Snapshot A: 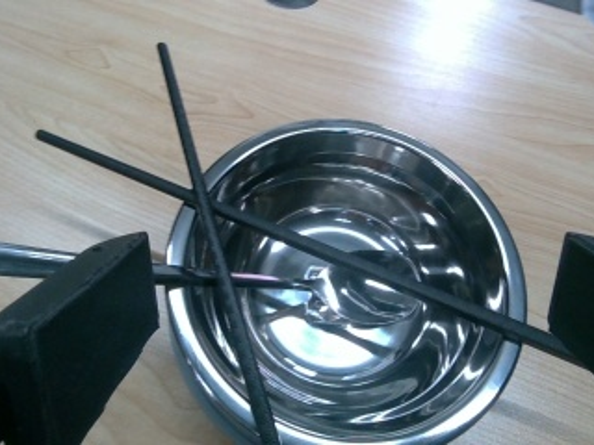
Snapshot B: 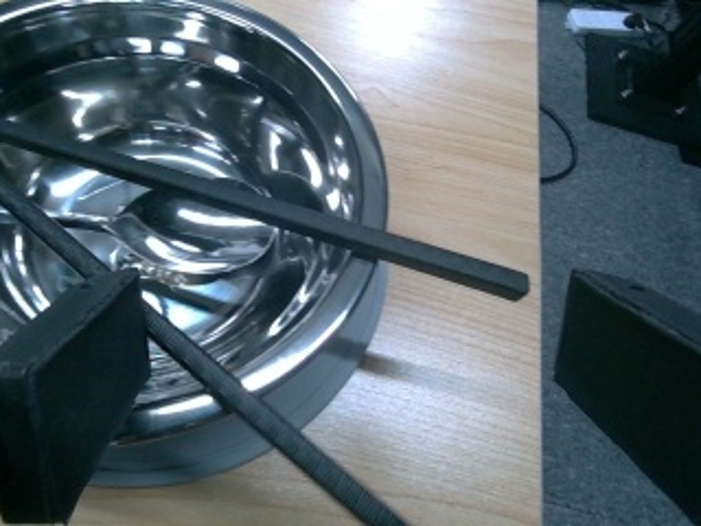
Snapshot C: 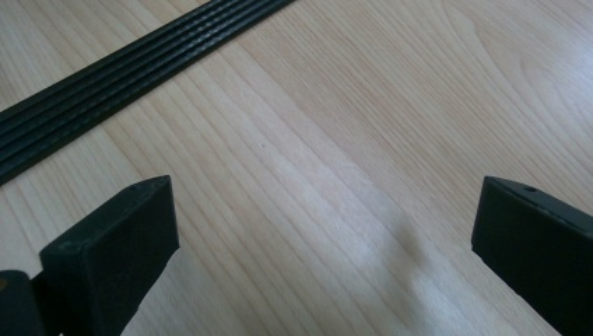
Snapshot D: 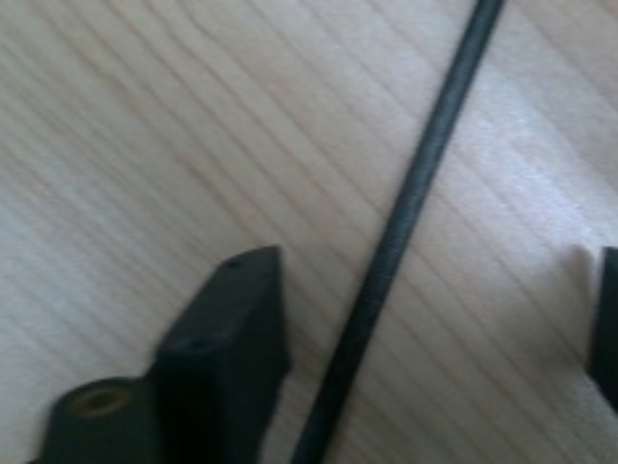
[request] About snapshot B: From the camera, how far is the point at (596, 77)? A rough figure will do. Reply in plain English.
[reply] Roughly 1.25 metres.
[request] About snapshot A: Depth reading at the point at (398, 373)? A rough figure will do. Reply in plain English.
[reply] Somewhere near 0.17 metres.
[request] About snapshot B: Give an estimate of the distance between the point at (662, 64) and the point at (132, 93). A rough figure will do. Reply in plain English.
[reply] approx 1.38 metres
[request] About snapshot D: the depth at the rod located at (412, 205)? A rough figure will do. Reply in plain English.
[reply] I'd estimate 0.11 metres.
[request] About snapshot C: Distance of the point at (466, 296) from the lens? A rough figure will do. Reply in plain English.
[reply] 0.11 metres or so.
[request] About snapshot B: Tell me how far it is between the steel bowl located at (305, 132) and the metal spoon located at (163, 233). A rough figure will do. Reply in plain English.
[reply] Around 0.06 metres.
